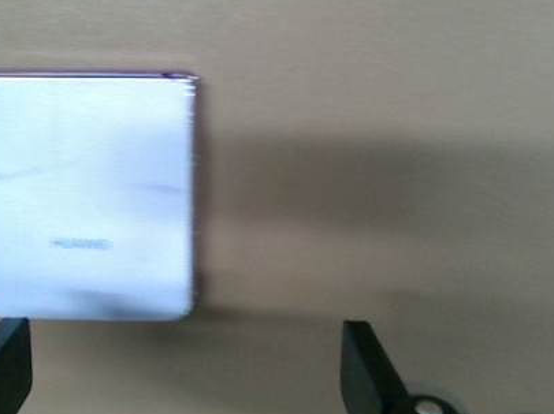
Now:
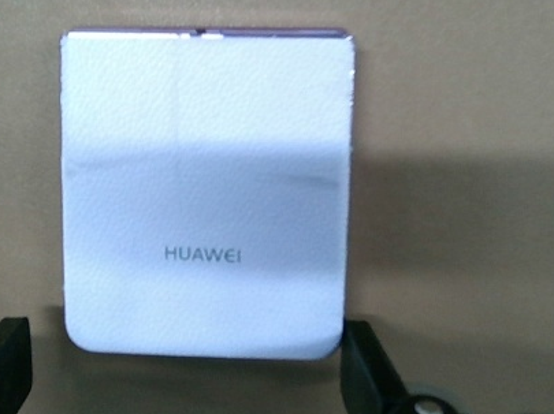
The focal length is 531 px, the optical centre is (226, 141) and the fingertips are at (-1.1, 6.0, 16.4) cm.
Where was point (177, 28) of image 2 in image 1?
[56, 70]
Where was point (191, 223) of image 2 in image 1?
[71, 221]
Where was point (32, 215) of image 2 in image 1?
out of view
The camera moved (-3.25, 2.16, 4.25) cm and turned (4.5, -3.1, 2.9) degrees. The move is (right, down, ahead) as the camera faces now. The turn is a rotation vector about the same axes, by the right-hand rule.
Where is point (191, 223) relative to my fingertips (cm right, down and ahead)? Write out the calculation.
In image 1: (71, 221)
Lens distortion: small
Without the rotation = (71, 221) rotated by (-4.5, 3.1, -2.9) degrees = (105, 270)
Disparity in x = 105 - 191 = -86 px
Pixels from centre = 105 - 226 = -121 px
Depth = (focal length * move right - pixels from centre * move ahead) / disparity = (531 * (-3.25) - (-121) * 4.25) / (-86) = (-1725.75 - (-514.25)) / (-86) = -1211.5 / (-86) = 14.1 cm
Right of the camera = (x - centre x) * depth / focal length = (191 - 226) * 14.1 / 531 = -0.9 cm
Down from the camera = (y - centre y) * depth / focal length = (223 - 141) * 14.1 / 531 = 2.2 cm
Offset = (right, down, depth) - fingertips = (-0.9, 2.2, 14.1) - (-1.1, 6.0, 16.4) = (0.2, -3.8, -2.3) cm
If I closed now, would that point be between the fingertips? no
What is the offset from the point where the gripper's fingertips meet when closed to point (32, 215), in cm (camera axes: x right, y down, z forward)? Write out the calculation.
In image 1: out of view, so can't triangulate
Estimated depth ~ 15.7 cm
Right of the camera = (x - centre x) * depth / focal length = (32 - 226) * 15.7 / 531 = -5.7 cm
Down from the camera = (y - centre y) * depth / focal length = (215 - 141) * 15.7 / 531 = 2.2 cm
Offset = (right, down, depth) - fingertips = (-5.7, 2.2, 15.7) - (-1.1, 6.0, 16.4) = (-4.6, -3.8, -0.7) cm
If I closed now, would that point be between the fingertips? no
